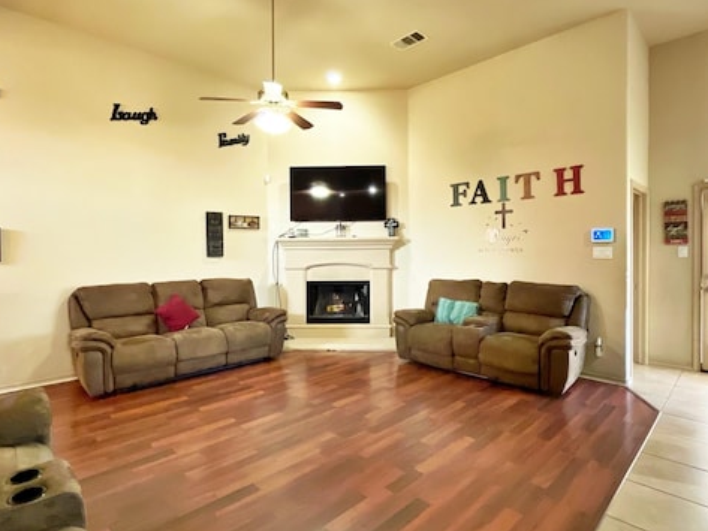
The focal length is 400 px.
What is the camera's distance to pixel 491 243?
199 inches

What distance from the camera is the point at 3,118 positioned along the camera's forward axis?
380 centimetres

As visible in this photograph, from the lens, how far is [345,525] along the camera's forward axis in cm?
197

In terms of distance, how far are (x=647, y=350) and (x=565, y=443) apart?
9.36ft

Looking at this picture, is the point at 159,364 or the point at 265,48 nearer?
the point at 159,364

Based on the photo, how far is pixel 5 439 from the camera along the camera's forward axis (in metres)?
1.78

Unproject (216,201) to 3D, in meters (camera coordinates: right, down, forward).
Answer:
(-1.92, -0.90, 5.42)

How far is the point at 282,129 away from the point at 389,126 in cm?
270

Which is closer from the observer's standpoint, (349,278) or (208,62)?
(208,62)

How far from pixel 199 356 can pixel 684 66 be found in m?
6.26

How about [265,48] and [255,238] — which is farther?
[255,238]

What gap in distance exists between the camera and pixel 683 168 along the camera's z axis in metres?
4.51

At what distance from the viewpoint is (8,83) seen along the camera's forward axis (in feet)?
12.5

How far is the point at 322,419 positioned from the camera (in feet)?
10.4

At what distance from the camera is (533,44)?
15.0ft

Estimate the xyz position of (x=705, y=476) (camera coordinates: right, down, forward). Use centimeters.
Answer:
(210, 126, 245)

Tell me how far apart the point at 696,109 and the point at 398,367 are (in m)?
4.37

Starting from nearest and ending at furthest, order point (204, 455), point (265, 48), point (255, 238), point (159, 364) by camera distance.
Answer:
point (204, 455) → point (159, 364) → point (265, 48) → point (255, 238)

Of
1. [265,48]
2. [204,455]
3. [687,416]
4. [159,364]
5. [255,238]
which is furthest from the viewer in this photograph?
[255,238]

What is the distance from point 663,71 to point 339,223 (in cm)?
434

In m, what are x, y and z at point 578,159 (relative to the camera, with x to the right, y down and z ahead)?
(2.42, -1.16, 4.31)

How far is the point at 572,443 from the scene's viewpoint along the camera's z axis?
2.82m

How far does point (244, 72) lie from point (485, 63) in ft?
10.4
